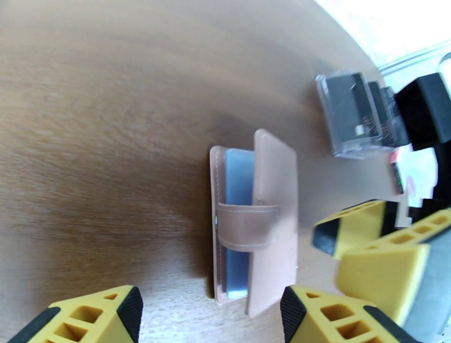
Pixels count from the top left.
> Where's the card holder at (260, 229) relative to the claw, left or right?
right
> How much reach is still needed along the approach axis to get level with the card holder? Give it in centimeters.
3.2 cm
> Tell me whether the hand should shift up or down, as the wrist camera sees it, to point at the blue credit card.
up
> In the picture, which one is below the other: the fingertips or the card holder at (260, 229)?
the fingertips
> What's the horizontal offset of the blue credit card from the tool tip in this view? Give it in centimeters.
right: 1.2 cm
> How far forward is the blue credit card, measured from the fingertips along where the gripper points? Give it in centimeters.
8.1 cm
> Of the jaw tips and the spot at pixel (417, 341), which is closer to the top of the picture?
the jaw tips
